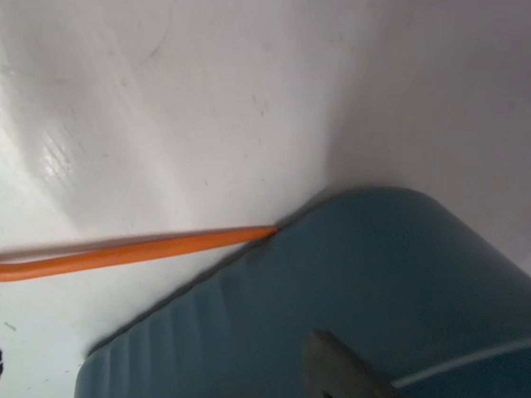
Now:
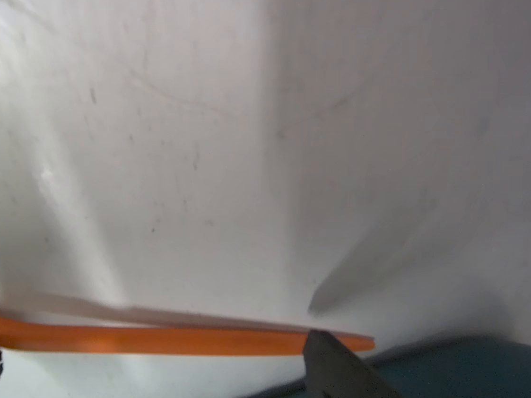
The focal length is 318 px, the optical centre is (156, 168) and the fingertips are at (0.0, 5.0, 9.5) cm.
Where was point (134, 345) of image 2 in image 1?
[93, 262]
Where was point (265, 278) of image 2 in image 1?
[166, 189]
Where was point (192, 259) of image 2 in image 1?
[108, 188]
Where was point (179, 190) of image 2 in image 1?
[73, 137]
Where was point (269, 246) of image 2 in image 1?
[157, 164]
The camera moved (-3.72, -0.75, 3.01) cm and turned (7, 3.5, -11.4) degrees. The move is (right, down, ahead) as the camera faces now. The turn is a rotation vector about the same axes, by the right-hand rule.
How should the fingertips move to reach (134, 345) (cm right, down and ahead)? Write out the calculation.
Match in image 1: (93, 262)
Lens distortion: small
With the camera's turn undone = (93, 262) rotated by (-7, -3.5, 11.4) degrees = (47, 290)
Parallax in x = 47 - 134 = -87 px
Pixels from centre = 47 - 156 = -109 px
Depth = (focal length * move right - pixels from centre * move ahead) / parallax = (318 * (-3.72) - (-109) * 3.01) / (-87) = (-1182.96 - (-328.09)) / (-87) = -854.87 / (-87) = 9.8 cm
Right of the camera ~ -0.6 cm
Down from the camera ~ 5.1 cm
Offset = (right, down, depth) - fingertips = (-0.6, 5.1, 9.8) - (0.0, 5.0, 9.5) = (-0.6, 0.1, 0.3) cm
Between the fingers? yes
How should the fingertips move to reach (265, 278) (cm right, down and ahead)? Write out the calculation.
Match in image 1: (166, 189)
Lens distortion: small
With the camera's turn undone = (166, 189) rotated by (-7, -3.5, 11.4) degrees = (138, 228)
Parallax in x = 138 - 265 = -127 px
Pixels from centre = 138 - 156 = -18 px
Depth = (focal length * move right - pixels from centre * move ahead) / parallax = (318 * (-3.72) - (-18) * 3.01) / (-127) = (-1182.96 - (-54.18)) / (-127) = -1128.78 / (-127) = 8.9 cm
Right of the camera ~ 3.1 cm
Down from the camera ~ 2.9 cm
Offset = (right, down, depth) - fingertips = (3.1, 2.9, 8.9) - (0.0, 5.0, 9.5) = (3.1, -2.1, -0.6) cm
Between the fingers? no
